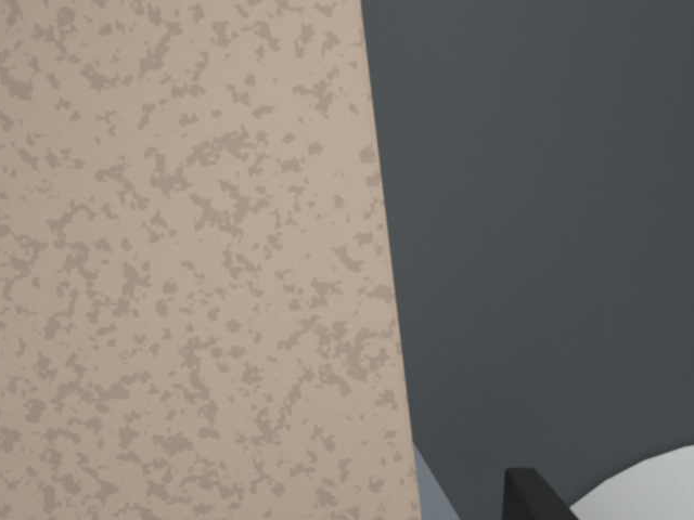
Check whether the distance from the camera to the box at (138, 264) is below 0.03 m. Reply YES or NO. NO
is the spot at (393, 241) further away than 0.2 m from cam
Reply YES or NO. NO
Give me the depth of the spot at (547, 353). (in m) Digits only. 0.122
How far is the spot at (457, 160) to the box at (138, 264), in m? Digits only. 0.072
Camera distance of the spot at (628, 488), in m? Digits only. 0.120
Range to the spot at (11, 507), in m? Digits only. 0.071
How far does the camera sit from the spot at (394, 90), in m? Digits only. 0.113
